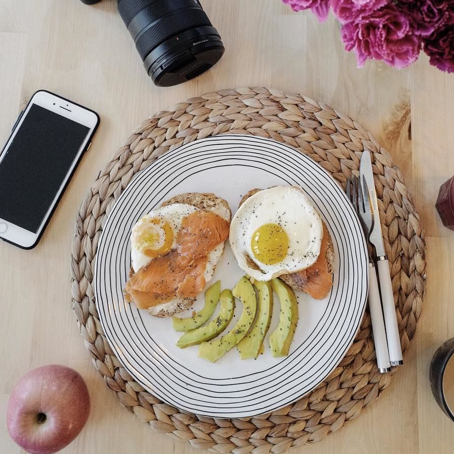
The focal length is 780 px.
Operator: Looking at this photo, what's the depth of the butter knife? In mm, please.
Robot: Approximately 760 mm
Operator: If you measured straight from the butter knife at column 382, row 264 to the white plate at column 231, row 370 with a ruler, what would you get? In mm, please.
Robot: Approximately 177 mm
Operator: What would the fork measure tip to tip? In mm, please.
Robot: Approximately 189 mm
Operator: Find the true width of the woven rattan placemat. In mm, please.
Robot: Approximately 354 mm
